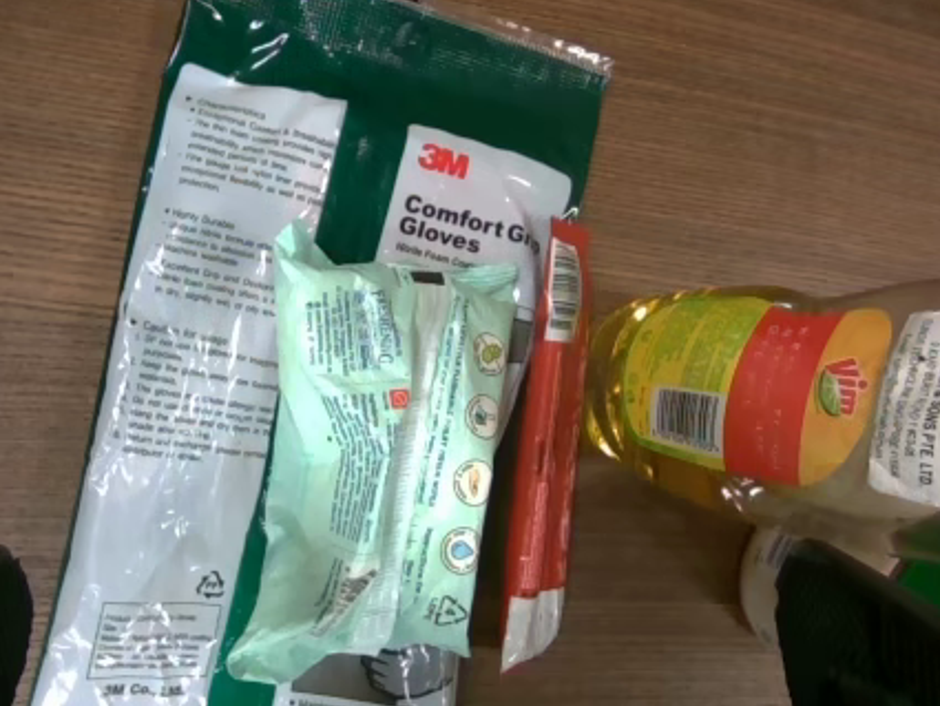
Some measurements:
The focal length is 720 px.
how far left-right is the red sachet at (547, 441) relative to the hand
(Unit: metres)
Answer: right by 0.046 m
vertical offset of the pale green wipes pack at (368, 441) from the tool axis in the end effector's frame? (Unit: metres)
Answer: down by 0.038 m
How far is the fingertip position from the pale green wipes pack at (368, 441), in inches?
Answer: 3.8 in
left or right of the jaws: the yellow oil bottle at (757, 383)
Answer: right
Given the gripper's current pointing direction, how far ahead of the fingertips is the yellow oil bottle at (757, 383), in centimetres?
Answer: 7.9 cm
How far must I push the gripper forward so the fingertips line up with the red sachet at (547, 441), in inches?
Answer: 4.8 in
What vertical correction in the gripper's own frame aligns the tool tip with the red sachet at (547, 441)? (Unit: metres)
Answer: down by 0.061 m
